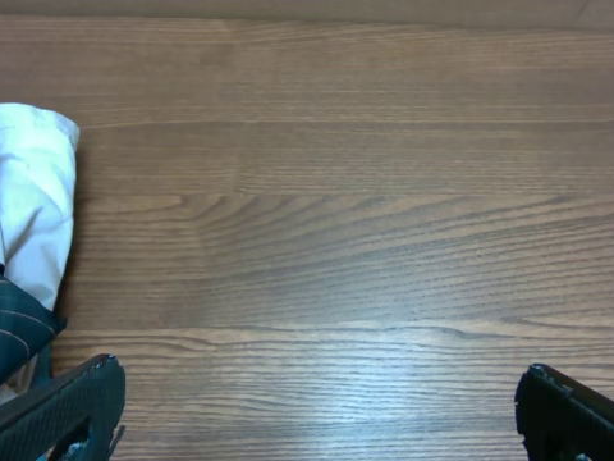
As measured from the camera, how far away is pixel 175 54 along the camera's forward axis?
0.473 meters

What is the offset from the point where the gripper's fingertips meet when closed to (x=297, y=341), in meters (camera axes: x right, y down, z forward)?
(-0.010, 0.052, 0.227)

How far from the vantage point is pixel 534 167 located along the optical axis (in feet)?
1.343

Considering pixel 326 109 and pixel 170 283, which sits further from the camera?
pixel 326 109

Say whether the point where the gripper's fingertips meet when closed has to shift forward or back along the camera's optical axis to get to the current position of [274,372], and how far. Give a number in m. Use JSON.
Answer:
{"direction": "forward", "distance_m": 0.216}

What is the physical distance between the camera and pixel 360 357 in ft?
1.040

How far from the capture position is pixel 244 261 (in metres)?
0.353

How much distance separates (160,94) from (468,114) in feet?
1.081

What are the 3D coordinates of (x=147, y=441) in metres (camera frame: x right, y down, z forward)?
(-0.109, 0.145, 0.288)

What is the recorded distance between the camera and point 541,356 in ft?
1.049

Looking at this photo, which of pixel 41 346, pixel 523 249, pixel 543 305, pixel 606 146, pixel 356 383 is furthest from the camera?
pixel 606 146

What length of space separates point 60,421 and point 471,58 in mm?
532

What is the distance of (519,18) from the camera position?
503 millimetres

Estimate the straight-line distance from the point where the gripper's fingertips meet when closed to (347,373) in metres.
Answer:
0.230

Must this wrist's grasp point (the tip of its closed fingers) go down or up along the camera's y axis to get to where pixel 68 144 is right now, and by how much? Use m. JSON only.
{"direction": "up", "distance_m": 0.105}

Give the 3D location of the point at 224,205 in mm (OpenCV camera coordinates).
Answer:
(-74, -22, 380)

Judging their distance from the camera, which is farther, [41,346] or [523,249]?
[523,249]

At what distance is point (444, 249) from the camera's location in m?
0.364

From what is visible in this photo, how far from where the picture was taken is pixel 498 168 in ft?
1.336

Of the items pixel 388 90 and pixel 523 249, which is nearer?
pixel 523 249

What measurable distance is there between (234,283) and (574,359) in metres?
0.280

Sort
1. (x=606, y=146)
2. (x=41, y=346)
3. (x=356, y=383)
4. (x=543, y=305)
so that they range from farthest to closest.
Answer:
(x=606, y=146)
(x=543, y=305)
(x=356, y=383)
(x=41, y=346)

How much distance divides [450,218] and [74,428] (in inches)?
13.80

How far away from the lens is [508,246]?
1.199 ft

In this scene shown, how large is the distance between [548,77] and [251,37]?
13.85 inches

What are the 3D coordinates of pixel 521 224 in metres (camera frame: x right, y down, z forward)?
(0.199, -0.005, 0.377)

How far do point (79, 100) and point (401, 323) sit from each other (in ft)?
1.273
